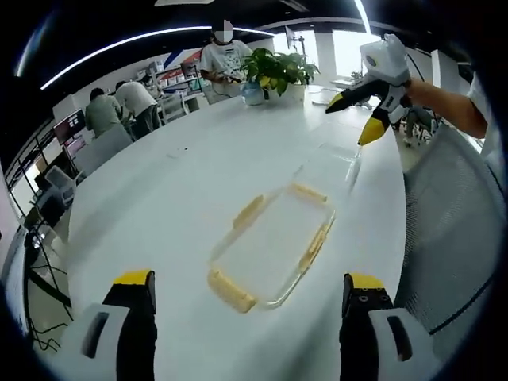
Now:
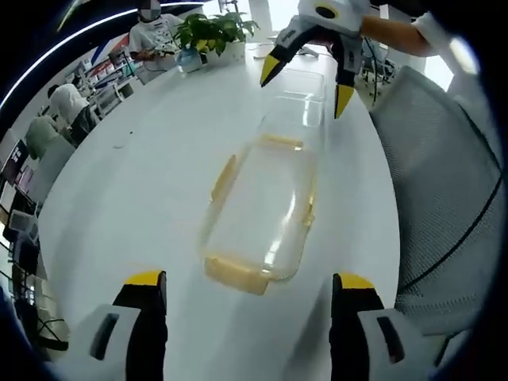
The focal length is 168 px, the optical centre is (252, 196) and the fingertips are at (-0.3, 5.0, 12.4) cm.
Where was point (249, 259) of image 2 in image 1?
[245, 281]
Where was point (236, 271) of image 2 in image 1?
[230, 287]
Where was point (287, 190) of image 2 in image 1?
[298, 236]
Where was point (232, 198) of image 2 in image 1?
[250, 230]
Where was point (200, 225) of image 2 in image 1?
[217, 244]
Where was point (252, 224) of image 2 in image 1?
[258, 255]
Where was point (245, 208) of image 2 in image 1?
[258, 241]
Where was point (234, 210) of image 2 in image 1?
[248, 240]
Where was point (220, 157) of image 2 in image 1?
[254, 191]
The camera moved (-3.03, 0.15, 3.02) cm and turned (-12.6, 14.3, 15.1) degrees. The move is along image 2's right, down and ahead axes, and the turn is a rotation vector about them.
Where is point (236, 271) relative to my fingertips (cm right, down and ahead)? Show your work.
In image 1: (230, 287)
Lens distortion: too large to triangulate
Depth by eye ≈ 15.4 cm
Right of the camera ≈ -1.6 cm
Down from the camera ≈ 7.3 cm
Offset = (right, down, depth) − fingertips = (-1.6, 7.3, 15.4) − (-0.3, 5.0, 12.4) = (-1.3, 2.3, 3.0) cm
Between the fingers? no
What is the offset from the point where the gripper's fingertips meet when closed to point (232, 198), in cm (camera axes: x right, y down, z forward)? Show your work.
In image 1: (250, 230)
Lens distortion: small
Corrected for the turn = (250, 230) rotated by (12.6, -14.3, -15.1) degrees = (212, 198)
Disparity in x = 212 − 232 = -20 px
Pixels from centre = 212 − 252 = -40 px
Depth = (focal length × move right − pixels from centre × move ahead) ÷ disparity = (168 × (-3.03) − (-40) × 3.02) ÷ (-20) = (-509.04 − (-120.8)) ÷ (-20) = -388.24 ÷ (-20) = 19.4 cm
Right of the camera = (x − centre x) × depth ÷ focal length = (232 − 252) × 19.4 ÷ 168 = -2.3 cm
Down from the camera = (y − centre y) × depth ÷ focal length = (198 − 196) × 19.4 ÷ 168 = 0.2 cm
Offset = (right, down, depth) − fingertips = (-2.3, 0.2, 19.4) − (-0.3, 5.0, 12.4) = (-2.0, -4.8, 7.0) cm
Between the fingers? no
